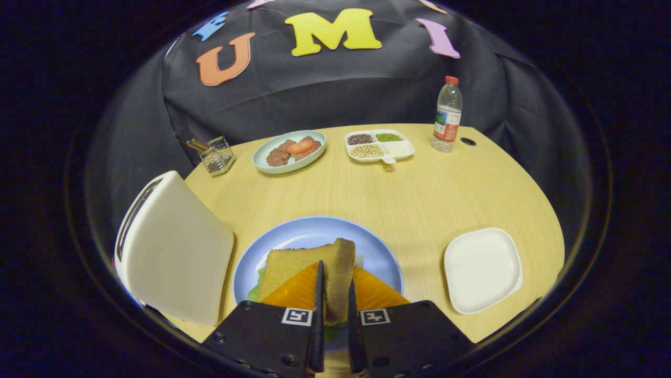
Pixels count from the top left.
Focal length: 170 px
(1) Estimate the true distance between point 394,214 and point 201,219. (Unit: inches) Digits only.
Solution: 11.1
(2) Give me the depth of point 376,211. (Unit: inches) Digits only.
Solution: 10.4
(3) Which sits further from the lens, point 394,214 or point 367,114?
Solution: point 367,114
(4) Point 421,183 vs point 282,148, which is nearer the lens?
Solution: point 421,183
